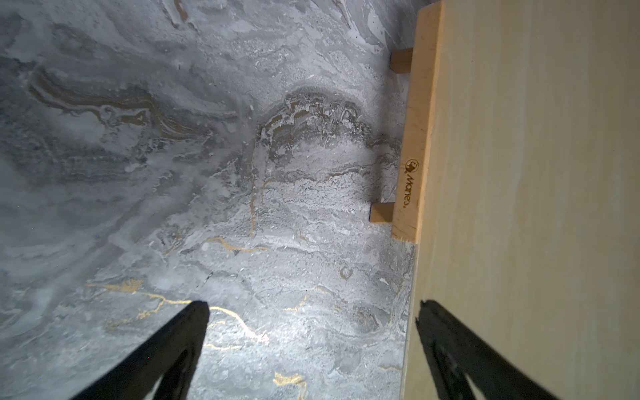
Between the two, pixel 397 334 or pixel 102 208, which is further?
pixel 397 334

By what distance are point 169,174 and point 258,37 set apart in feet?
0.384

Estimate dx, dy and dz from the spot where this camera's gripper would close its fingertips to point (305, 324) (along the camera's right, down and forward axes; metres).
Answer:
(-0.009, 0.056, 0.095)

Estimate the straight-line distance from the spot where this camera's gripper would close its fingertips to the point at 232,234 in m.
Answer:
0.094

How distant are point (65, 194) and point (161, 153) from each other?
5.0 cm

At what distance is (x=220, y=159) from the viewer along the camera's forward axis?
16.0cm

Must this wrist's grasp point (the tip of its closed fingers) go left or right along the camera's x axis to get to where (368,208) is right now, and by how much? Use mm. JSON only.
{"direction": "right", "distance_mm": 52}

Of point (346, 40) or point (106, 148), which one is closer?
point (106, 148)

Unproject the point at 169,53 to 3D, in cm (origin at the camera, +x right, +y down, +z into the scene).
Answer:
(-9.6, -8.4, 14.6)

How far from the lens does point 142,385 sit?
6.3cm

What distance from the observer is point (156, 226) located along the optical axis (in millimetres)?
142

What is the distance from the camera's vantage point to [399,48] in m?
0.249

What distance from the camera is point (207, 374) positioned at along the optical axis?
6.06 inches

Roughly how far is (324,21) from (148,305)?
247 millimetres

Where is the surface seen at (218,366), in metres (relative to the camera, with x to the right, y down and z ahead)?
(-0.069, 0.116, 0.157)

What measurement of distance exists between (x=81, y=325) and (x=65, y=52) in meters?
0.142

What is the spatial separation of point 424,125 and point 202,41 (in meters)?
0.170

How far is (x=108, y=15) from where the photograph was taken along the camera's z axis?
13.2 centimetres

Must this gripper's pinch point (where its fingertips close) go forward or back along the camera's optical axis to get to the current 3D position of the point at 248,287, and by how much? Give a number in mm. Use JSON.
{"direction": "forward", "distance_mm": 73}

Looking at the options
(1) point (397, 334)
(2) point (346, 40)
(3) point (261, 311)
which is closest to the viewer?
(3) point (261, 311)

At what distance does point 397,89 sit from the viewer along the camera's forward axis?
0.811 ft

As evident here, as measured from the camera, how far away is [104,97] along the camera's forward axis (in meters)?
0.131

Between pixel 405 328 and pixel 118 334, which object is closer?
pixel 118 334

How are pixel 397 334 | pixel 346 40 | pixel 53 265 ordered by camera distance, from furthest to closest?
pixel 397 334, pixel 346 40, pixel 53 265

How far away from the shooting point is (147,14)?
0.462 feet

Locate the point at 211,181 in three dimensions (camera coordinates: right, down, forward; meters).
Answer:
(-0.074, -0.006, 0.157)

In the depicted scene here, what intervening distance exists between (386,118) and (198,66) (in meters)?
0.177
